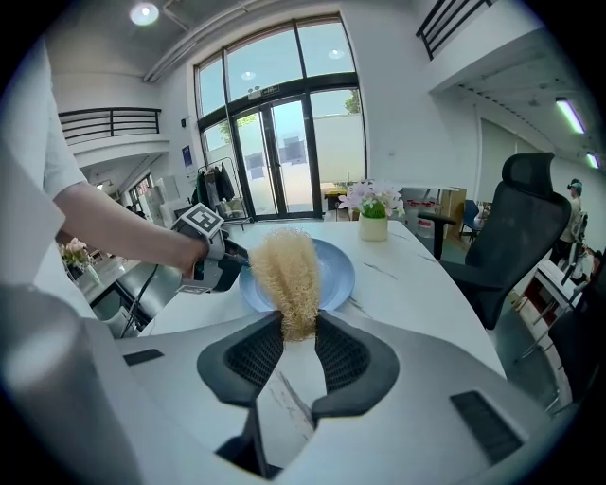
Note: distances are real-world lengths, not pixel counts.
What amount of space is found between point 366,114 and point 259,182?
2.378m

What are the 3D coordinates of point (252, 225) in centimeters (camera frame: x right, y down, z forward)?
(-107.6, -30.8, 310.3)

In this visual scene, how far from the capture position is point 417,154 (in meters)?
1.729

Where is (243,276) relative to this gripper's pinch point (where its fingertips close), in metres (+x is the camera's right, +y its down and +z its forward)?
(-0.119, 0.028, 0.194)

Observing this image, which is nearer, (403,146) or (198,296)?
(198,296)

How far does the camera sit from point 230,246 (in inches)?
11.00

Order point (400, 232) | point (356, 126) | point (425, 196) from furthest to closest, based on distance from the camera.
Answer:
point (356, 126)
point (425, 196)
point (400, 232)

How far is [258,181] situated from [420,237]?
319.2 centimetres

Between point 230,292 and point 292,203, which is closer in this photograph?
point 230,292

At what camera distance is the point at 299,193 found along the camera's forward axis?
283.7cm

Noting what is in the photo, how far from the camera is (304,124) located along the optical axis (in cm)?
219.3

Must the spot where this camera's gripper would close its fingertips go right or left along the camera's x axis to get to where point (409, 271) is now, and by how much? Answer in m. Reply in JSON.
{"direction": "right", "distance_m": 0.274}

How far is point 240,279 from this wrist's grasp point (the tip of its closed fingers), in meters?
0.221

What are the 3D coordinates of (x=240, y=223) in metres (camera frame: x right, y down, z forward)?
(-1.437, -0.401, 3.304)

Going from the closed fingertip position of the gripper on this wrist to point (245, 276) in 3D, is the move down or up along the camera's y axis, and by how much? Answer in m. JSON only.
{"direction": "down", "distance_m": 0.029}

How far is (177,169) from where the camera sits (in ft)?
9.111

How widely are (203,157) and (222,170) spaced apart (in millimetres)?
930

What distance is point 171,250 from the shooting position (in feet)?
0.602

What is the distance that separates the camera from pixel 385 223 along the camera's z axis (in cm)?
41.7

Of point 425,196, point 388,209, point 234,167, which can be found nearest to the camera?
point 388,209

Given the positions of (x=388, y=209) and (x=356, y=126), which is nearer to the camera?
(x=388, y=209)

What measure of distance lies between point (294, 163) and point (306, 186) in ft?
1.659

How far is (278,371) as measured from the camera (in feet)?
0.520

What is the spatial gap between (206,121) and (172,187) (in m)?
1.925

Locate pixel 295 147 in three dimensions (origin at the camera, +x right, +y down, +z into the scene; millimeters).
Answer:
(-85, -1748, 2433)

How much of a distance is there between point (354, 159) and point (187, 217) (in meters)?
2.784

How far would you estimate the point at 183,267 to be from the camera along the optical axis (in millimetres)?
199
